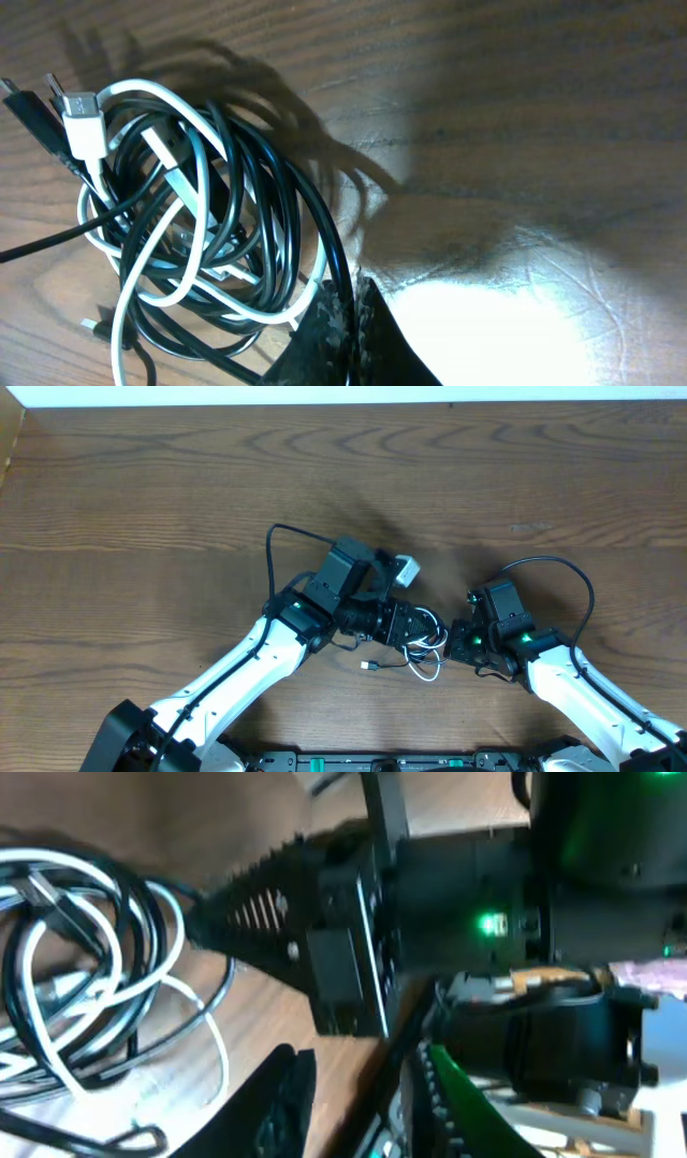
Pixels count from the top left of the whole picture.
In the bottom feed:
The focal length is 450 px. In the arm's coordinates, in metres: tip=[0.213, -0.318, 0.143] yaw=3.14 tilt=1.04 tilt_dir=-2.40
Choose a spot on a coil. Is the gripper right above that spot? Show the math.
Coil: pixel (56, 967)
Spot straight below the gripper: (92, 1027)
Gap right in the picture ≈ -0.011 m
Gap up in the picture ≈ 0.024 m
Picture right, in the arm's axes = (cos(yaw), sin(yaw)) = (cos(3.14), sin(3.14)) = (-1.000, 0.002)
Picture up, in the arm's axes = (-sin(yaw), cos(yaw)) = (-0.002, -1.000)
Move = gap right * picture right + gap up * picture up = -0.011 * (-1.000, 0.002) + 0.024 * (-0.002, -1.000) = (0.011, -0.024) m
New position = tip + move = (0.213, -0.318) + (0.011, -0.024) = (0.224, -0.342) m
Length of the move = sqrt(0.011^2 + (-0.024)^2) = 0.026 m
Lined up (within 0.02 m)? 0.026 >= 0.02, so no
